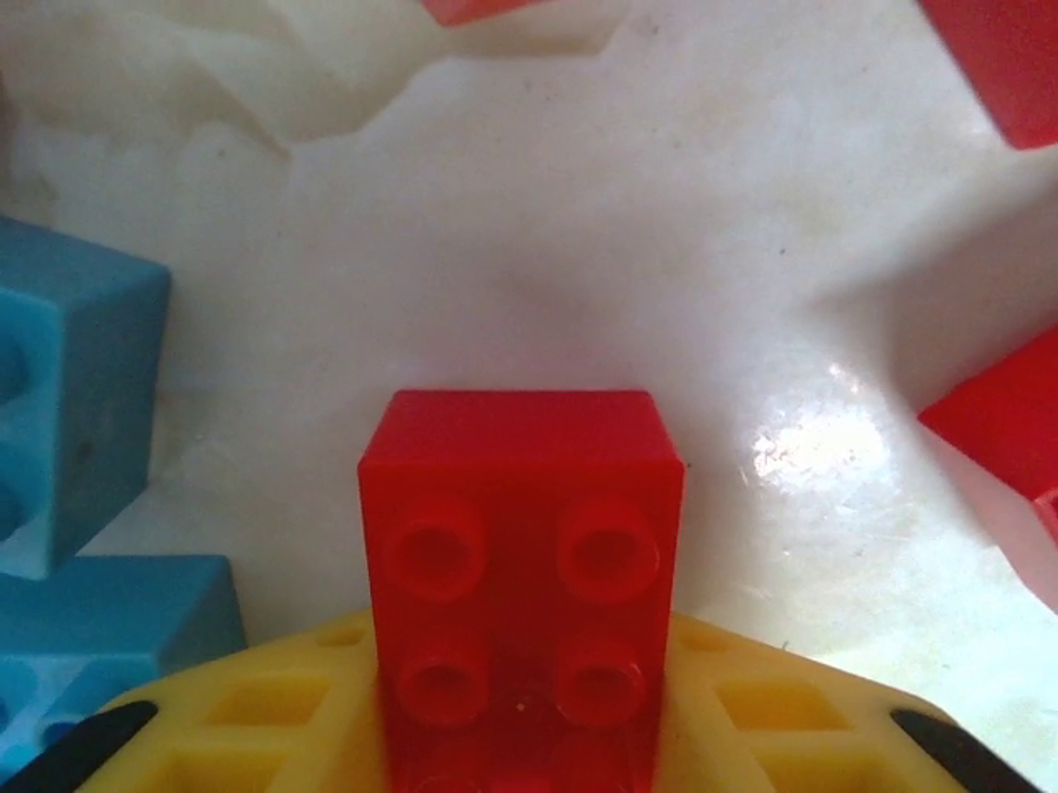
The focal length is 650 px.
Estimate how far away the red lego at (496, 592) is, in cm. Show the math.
Actual size ~ 3.1 cm
Opposite edges: (372, 592), (670, 592)
Size in pixels = 670 - 372 = 298 px
Distance from the camera = focal length * actual size / size in pixels = 650 * 3.1 / 298 = 6.8 cm
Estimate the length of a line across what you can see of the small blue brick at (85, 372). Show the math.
Actual size ~ 3.4 cm
Opposite edges: (85, 242), (85, 542)
Size in pixels = 542 - 242 = 300 px
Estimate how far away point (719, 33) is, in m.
0.065
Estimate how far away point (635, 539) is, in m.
0.063
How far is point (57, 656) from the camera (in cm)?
7.2
